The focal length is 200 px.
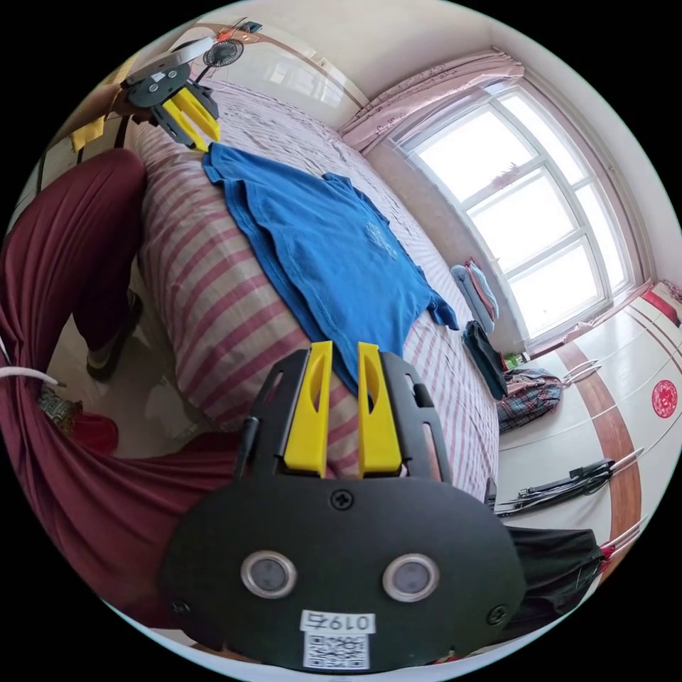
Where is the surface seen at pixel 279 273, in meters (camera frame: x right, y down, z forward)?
(-0.091, -0.103, 0.264)

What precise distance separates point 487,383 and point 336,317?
1059 mm

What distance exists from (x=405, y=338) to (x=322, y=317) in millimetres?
234

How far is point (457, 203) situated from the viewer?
79.72 inches

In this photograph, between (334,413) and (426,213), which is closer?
(334,413)

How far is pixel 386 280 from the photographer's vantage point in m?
0.529

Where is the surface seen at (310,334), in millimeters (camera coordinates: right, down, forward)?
(-45, -16, 264)

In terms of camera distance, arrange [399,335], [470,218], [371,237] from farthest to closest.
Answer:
1. [470,218]
2. [371,237]
3. [399,335]

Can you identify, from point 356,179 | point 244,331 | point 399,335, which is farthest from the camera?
point 356,179

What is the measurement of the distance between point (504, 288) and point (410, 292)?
2.463 metres

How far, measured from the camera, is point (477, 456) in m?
0.523

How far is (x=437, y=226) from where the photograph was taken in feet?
7.069

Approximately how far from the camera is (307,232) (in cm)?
35.0

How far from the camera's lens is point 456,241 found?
2.130 metres

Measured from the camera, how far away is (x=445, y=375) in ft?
1.877

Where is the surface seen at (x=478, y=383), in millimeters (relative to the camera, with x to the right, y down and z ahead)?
(657, 181, 837)

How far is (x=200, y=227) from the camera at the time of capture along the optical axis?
227mm

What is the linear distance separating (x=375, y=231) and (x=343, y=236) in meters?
0.258

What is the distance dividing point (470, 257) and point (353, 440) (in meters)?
2.785

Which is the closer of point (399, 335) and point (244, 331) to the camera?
point (244, 331)

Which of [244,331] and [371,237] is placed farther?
[371,237]

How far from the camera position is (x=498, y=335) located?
230.1 cm

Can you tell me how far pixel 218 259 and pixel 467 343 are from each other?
3.546ft
